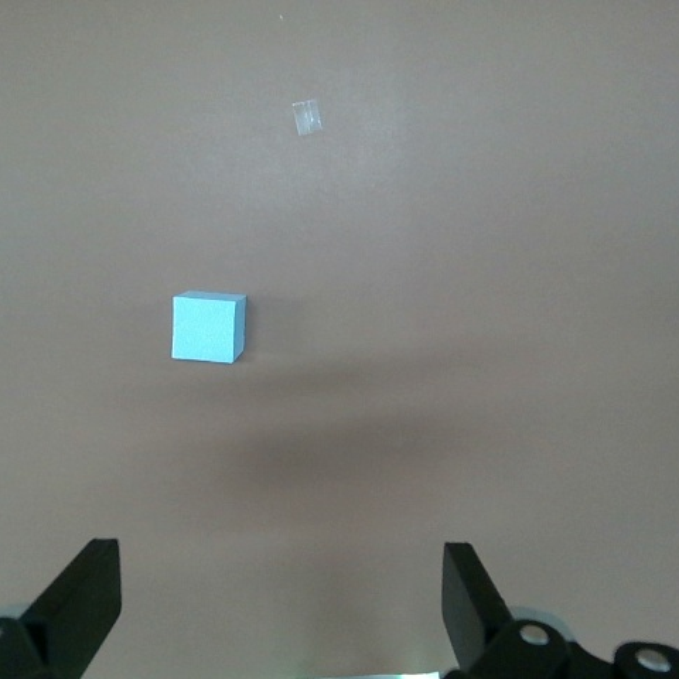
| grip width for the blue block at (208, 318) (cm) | 6.8 |
